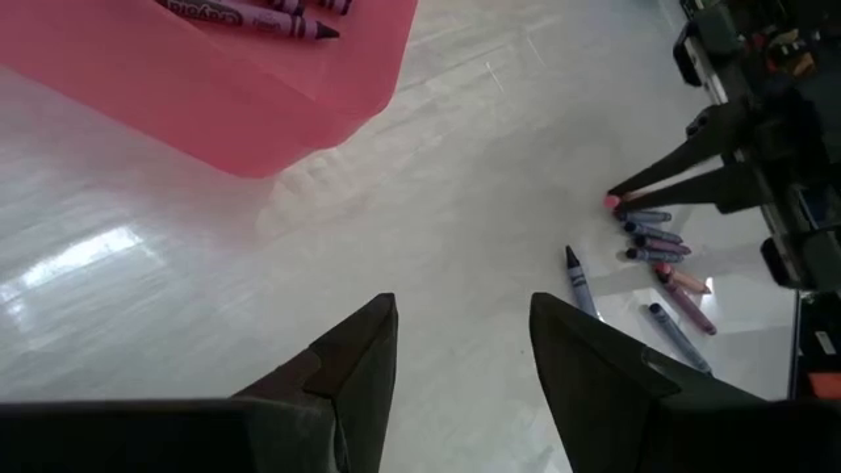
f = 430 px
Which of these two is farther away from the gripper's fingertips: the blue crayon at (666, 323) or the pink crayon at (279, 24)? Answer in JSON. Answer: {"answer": "blue crayon"}
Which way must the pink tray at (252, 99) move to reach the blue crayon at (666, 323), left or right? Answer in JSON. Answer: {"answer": "right"}
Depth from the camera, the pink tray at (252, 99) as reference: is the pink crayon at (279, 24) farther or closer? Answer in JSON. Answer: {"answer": "farther"}
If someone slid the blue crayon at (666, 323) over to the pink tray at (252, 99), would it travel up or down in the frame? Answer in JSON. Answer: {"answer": "up"}
